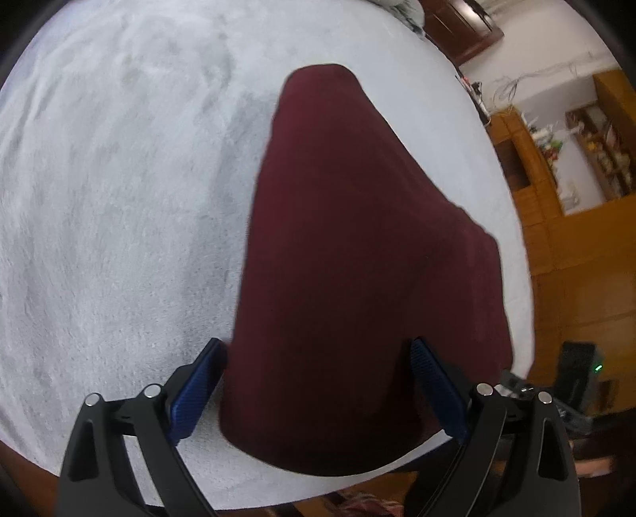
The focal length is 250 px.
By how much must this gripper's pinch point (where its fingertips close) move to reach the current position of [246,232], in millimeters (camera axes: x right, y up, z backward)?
(-38, 56, 0)

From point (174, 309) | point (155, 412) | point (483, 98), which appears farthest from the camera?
point (483, 98)

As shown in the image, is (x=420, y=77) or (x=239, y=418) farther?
(x=420, y=77)

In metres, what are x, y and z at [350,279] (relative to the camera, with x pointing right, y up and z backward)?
(0.016, -0.004, -0.114)

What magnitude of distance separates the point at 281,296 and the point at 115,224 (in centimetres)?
9.1

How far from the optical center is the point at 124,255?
0.294 feet

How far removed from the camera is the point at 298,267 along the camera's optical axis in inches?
4.18

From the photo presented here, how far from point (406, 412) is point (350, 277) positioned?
0.266 ft

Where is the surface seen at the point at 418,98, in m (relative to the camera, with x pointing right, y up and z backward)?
(0.220, 0.371, -0.396)

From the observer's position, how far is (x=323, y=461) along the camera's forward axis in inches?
3.48

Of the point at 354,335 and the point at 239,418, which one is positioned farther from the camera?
the point at 354,335

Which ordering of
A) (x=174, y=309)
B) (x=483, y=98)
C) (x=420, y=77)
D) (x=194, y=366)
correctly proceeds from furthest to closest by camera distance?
(x=483, y=98) → (x=420, y=77) → (x=174, y=309) → (x=194, y=366)

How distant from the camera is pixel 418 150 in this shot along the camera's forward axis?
0.30 meters

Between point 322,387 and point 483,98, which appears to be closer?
point 322,387

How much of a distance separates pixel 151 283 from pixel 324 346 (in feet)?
0.28

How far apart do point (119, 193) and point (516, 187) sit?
2.51 m

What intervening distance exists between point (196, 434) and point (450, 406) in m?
0.12

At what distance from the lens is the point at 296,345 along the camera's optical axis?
0.10 meters

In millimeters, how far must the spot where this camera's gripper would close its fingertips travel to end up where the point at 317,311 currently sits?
32

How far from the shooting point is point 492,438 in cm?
4.2

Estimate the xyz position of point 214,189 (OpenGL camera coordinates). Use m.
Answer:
(-0.058, 0.046, -0.124)

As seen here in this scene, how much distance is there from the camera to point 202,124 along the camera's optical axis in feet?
0.42

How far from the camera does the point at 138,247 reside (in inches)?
3.72

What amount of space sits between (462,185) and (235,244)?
0.41 meters

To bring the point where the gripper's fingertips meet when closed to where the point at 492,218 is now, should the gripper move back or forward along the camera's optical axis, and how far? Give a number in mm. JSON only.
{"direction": "forward", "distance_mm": 291}

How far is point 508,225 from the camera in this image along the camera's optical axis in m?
0.51

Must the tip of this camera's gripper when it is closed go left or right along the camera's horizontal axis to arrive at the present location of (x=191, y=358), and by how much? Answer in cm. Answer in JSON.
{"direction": "left", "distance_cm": 6.0}
